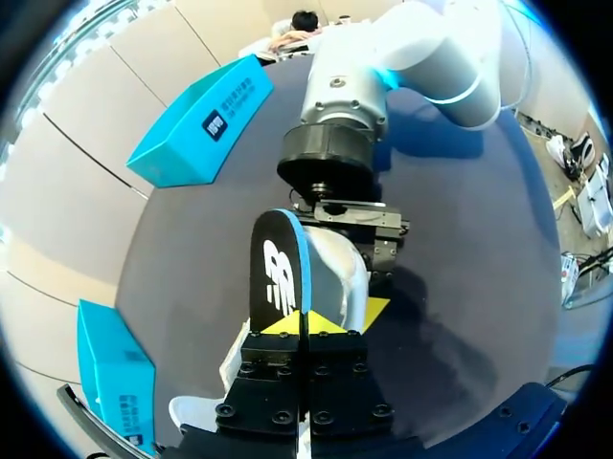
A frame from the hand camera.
camera range to the spot at 374,78	0.16 meters
the spot at 456,277 z distance from camera	0.17 meters
d_depth(the spot at 227,189, the spot at 436,209)	0.14 meters
the spot at 239,129 depth beyond the spot at 238,222	0.10 meters
